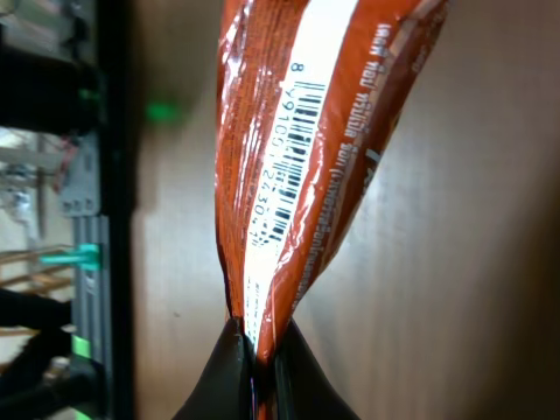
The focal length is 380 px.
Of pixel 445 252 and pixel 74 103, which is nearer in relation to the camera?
pixel 445 252

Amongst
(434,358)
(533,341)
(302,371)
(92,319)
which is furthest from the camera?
(92,319)

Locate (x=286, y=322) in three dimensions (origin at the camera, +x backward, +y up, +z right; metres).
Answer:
(-0.072, -0.021, 0.001)

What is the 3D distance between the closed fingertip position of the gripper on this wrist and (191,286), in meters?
0.19

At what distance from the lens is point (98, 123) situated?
30.7 centimetres

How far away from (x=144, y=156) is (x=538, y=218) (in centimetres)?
26.9

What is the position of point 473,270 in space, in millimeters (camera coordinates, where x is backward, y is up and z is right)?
(-174, -27, 86)

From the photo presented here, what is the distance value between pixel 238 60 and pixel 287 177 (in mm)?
26

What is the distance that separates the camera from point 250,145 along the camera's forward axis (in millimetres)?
72

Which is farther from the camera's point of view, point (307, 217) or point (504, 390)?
point (504, 390)

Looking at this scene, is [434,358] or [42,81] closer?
[434,358]

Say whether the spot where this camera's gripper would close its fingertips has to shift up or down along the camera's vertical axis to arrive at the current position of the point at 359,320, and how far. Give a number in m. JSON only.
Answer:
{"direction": "down", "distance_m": 0.024}

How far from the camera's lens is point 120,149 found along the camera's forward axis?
12.61 inches

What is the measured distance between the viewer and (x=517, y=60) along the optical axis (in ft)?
0.55

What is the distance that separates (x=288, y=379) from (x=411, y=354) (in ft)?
0.48

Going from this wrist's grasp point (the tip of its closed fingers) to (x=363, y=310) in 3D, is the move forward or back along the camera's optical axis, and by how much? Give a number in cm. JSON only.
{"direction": "forward", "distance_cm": 10.8}

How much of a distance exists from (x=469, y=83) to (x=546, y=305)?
0.327ft

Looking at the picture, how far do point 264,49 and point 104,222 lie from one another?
0.938ft

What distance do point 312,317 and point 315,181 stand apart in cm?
16.9

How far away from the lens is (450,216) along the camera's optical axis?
180 mm

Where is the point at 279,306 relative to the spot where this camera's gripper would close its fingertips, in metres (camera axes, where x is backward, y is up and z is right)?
(0.024, 0.017, 0.007)

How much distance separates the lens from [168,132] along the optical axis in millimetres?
292

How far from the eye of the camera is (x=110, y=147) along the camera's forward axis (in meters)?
0.31

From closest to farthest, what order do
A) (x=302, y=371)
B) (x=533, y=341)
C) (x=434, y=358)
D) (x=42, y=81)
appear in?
(x=302, y=371) → (x=533, y=341) → (x=434, y=358) → (x=42, y=81)

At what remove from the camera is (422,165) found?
0.19m

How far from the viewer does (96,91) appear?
30.7 cm

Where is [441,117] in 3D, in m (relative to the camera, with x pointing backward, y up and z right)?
(-0.183, 0.044, 0.076)
